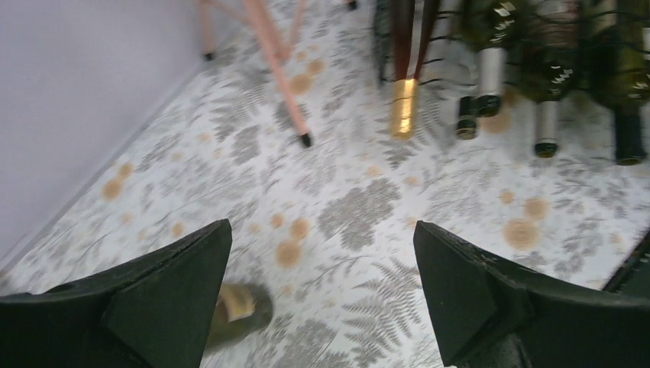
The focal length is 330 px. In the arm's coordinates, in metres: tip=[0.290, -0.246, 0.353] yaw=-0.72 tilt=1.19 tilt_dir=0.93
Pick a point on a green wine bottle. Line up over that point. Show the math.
Green wine bottle: at (549, 47)
Where the gripper would land: (369, 271)
Offset right in the picture ≈ 0.246 m
Offset up in the picture ≈ 0.272 m
Picture right, in the arm's axes = (cos(yaw), sin(yaw)) = (cos(-0.72), sin(-0.72)) = (0.752, -0.659)
Picture up, in the arm's axes = (-sin(yaw), cos(yaw)) = (0.659, 0.752)
Move = offset right × picture right + offset up × picture up = 0.246 × (0.752, -0.659) + 0.272 × (0.659, 0.752) = (0.364, 0.042) m
Goal = tip + move = (0.290, -0.246) + (0.364, 0.042) = (0.654, -0.204) m
Length of the move = √(0.364² + 0.042²) = 0.366 m
Lined up already (within 0.02 m)? 0.366 ≥ 0.02, so no
